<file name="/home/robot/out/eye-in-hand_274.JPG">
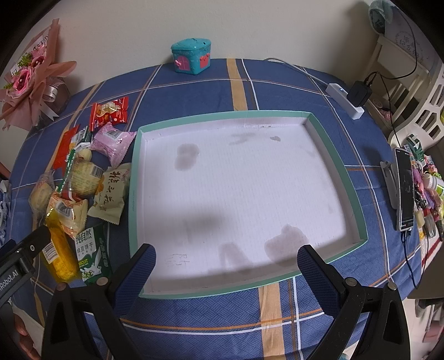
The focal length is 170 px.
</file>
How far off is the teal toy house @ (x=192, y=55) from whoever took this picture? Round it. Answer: 28 centimetres
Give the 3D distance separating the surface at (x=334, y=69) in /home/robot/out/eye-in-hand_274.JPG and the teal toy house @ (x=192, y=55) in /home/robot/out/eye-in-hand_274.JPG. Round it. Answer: 48 centimetres
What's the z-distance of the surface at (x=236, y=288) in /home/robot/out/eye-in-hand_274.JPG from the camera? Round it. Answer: 15 centimetres
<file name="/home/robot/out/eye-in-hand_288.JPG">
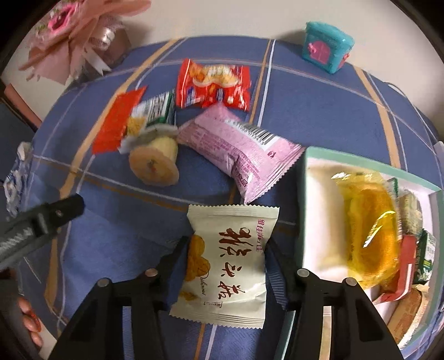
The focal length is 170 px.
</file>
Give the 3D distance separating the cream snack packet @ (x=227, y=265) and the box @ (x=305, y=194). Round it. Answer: 7 centimetres
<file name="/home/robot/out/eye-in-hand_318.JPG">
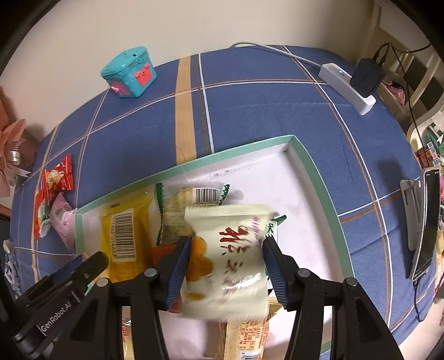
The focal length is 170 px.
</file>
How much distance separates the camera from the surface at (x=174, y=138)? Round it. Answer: 21 centimetres
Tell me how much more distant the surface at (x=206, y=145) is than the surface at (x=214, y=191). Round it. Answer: 4 centimetres
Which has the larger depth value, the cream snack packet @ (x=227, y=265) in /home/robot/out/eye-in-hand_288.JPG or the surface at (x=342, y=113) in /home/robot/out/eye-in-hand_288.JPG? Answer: the surface at (x=342, y=113) in /home/robot/out/eye-in-hand_288.JPG
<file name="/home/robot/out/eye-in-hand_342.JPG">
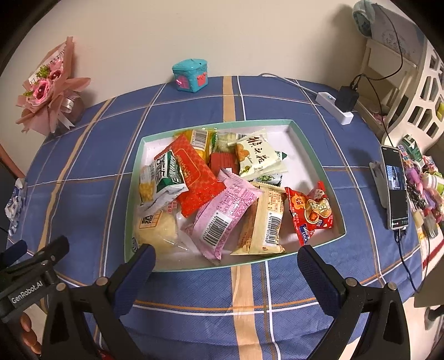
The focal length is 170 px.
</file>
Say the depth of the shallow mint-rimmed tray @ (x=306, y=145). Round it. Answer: 26 centimetres
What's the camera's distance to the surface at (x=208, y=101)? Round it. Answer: 37 centimetres
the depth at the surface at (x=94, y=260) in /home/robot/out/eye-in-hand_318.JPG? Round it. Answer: 11 centimetres
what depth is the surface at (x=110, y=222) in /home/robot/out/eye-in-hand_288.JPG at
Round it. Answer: 14 centimetres
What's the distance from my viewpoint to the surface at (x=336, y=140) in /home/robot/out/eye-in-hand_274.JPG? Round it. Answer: 27 centimetres
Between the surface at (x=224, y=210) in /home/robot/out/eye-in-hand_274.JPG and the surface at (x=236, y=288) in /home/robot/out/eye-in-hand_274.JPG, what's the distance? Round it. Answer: 9 centimetres
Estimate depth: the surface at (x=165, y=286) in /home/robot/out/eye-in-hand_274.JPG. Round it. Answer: 17 centimetres
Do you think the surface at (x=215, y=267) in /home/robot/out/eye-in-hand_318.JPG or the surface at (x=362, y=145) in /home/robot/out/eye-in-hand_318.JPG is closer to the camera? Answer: the surface at (x=215, y=267) in /home/robot/out/eye-in-hand_318.JPG
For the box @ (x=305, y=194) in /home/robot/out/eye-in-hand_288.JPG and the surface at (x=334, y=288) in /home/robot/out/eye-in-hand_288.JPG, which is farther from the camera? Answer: the box @ (x=305, y=194) in /home/robot/out/eye-in-hand_288.JPG
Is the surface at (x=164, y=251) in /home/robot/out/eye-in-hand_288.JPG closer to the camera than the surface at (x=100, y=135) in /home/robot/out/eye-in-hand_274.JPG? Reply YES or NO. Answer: YES
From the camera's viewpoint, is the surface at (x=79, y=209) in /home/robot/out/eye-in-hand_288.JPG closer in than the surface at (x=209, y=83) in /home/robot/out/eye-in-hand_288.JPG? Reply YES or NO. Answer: YES
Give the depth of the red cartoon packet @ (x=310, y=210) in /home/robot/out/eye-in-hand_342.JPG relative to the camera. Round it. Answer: 18 centimetres
